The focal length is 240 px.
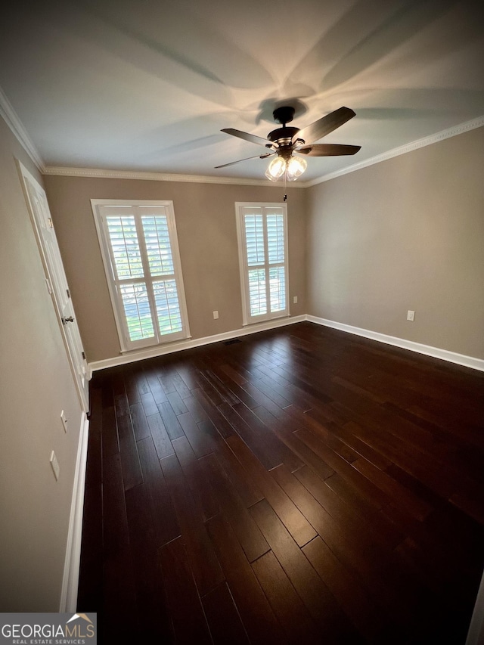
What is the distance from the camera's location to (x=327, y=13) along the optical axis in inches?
42.7

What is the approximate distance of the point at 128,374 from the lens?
3.09 meters

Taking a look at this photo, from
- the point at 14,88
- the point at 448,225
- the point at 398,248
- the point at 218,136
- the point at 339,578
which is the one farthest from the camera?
the point at 398,248

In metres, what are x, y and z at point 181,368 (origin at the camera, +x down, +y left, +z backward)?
(0.61, 0.80, -3.16)

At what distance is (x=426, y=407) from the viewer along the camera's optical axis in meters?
2.10

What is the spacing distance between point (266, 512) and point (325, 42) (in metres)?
2.55

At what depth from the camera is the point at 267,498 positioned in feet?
4.70

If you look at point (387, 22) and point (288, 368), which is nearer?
point (387, 22)

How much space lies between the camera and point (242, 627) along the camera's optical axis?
0.94 meters

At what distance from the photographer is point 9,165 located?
4.95 ft

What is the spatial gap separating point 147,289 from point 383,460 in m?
3.16

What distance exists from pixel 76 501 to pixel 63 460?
0.91 ft

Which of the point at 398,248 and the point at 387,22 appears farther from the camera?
the point at 398,248

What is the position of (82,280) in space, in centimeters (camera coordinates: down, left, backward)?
(-52, 200, -300)

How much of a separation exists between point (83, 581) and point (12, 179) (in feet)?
7.46

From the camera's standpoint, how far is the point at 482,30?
1.21 metres

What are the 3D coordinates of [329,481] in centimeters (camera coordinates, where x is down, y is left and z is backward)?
(100, -55, -151)

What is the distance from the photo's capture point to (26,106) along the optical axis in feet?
5.16

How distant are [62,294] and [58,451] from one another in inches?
64.5

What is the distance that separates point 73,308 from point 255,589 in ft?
10.5

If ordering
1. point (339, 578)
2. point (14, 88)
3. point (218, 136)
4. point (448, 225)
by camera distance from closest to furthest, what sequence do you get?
point (339, 578) < point (14, 88) < point (218, 136) < point (448, 225)

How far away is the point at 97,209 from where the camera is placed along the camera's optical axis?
2898mm

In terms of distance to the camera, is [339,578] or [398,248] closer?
[339,578]
